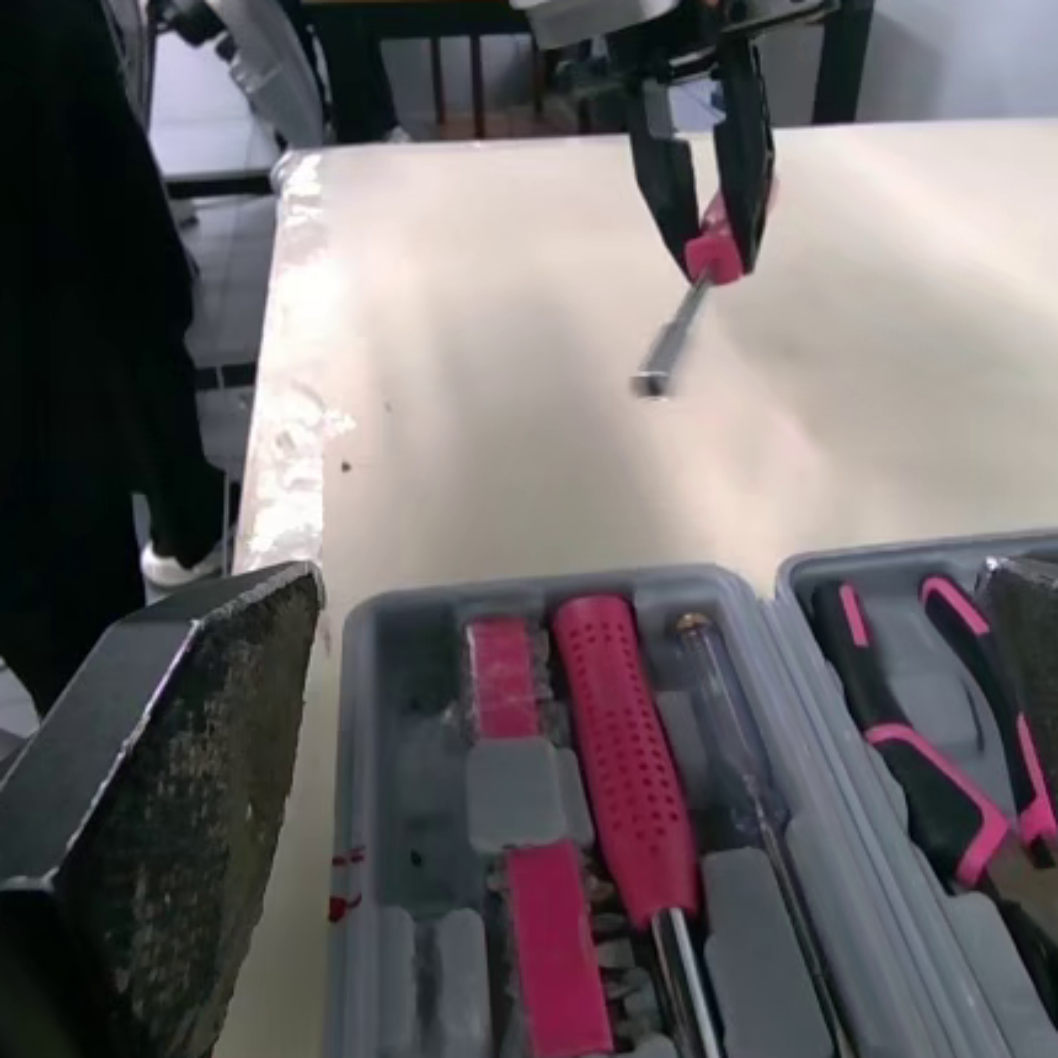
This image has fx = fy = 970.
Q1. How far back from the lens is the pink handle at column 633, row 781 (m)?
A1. The distance between the lens and the pink handle at column 633, row 781 is 0.233 meters.

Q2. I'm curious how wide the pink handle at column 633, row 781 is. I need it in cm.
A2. The pink handle at column 633, row 781 measures 2.2 centimeters across.

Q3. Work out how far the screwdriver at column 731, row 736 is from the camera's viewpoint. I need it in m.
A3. In this image, the depth of the screwdriver at column 731, row 736 is roughly 0.251 meters.

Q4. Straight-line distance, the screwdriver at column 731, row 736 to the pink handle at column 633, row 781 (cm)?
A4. The screwdriver at column 731, row 736 and the pink handle at column 633, row 781 sit about 3.3 centimeters from each other.

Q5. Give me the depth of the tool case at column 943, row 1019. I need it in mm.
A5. In camera coordinates, the tool case at column 943, row 1019 has a depth of 191 millimeters.

